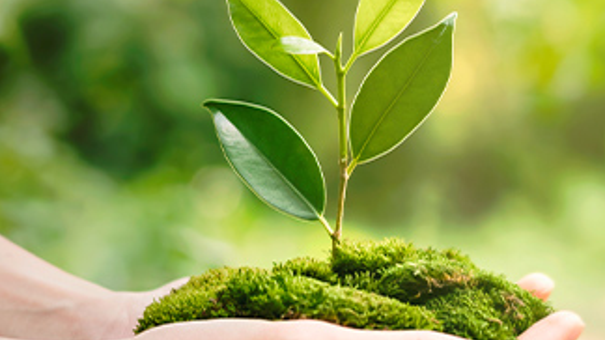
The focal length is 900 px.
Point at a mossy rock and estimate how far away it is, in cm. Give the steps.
Pixel: (365, 307)
Endpoints: (144, 314), (544, 314)
Size in the image = 544 − 144 = 400 px
Physical size ≈ 12.3 cm
Depth = focal length × physical size / size in the image = 900 × 12.3 / 400 = 27.7 cm
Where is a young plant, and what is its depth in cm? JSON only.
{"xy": [357, 120], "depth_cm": 30.4}
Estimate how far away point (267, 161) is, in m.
0.30
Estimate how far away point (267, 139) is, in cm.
29.7
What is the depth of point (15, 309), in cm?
33.9
